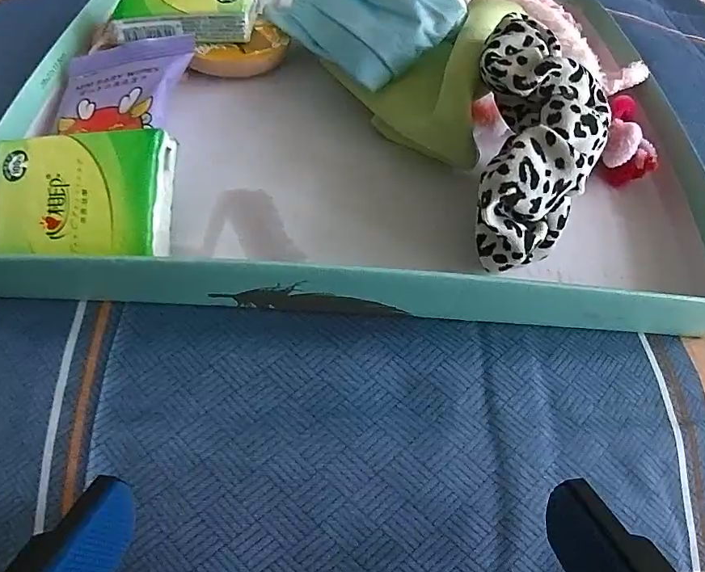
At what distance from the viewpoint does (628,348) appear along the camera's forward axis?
0.153 metres

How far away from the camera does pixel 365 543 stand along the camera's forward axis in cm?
11.6

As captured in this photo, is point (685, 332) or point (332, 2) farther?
point (332, 2)

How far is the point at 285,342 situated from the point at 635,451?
116 millimetres

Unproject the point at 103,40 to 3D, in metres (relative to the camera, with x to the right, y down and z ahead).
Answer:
(-0.117, -0.122, 0.198)

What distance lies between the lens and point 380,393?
140mm

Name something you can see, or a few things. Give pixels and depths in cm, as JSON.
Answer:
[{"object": "worktop", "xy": [369, 452], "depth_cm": 13.0}, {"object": "shallow teal tray", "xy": [344, 295], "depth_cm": 14.2}]

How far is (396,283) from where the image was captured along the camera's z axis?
0.450 ft

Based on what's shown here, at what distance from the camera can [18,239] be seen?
5.26 inches

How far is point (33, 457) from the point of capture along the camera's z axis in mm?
120

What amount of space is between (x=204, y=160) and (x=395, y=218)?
78 mm

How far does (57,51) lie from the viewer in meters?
0.189

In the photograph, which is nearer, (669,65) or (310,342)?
(310,342)

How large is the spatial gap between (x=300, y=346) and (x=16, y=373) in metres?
0.096

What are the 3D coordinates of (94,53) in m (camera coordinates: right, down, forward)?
(-0.116, -0.110, 0.189)

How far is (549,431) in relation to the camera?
0.444 feet

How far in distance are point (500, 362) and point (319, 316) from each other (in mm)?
58
